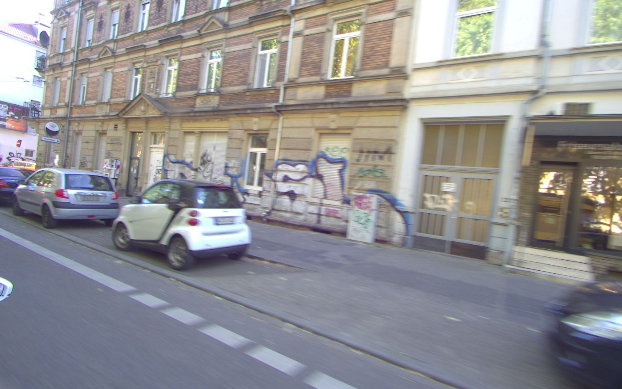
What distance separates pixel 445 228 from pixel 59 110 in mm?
26439

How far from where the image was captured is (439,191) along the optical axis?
9.46m

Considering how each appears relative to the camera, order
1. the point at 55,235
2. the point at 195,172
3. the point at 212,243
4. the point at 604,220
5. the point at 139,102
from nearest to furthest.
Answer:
the point at 212,243 → the point at 55,235 → the point at 604,220 → the point at 195,172 → the point at 139,102

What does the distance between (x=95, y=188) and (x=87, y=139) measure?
13725 mm

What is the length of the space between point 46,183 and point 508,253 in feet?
39.5

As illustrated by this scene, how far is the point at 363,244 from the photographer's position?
382 inches

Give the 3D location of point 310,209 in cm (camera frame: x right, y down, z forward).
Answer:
(-6, 23, 1139)

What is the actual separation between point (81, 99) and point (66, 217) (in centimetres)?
1817

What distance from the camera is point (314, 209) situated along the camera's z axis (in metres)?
11.3

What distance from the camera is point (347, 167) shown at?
10830mm

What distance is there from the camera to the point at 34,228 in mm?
8236

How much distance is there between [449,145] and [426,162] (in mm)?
774

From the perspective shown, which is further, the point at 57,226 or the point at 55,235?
the point at 57,226

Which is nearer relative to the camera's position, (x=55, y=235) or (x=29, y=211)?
(x=55, y=235)

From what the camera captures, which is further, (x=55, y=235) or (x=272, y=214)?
(x=272, y=214)

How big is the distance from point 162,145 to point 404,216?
1426cm

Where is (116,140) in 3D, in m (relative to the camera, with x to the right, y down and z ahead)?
(-11.45, -3.51, 18.66)

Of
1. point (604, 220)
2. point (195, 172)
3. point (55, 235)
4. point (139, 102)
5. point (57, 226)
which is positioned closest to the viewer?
point (55, 235)

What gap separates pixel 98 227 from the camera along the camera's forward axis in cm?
913

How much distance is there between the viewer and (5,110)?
1354 inches

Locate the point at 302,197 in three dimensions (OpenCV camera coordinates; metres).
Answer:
(-0.36, -0.20, 11.54)

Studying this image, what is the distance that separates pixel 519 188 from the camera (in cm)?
812

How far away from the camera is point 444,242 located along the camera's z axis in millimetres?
9288
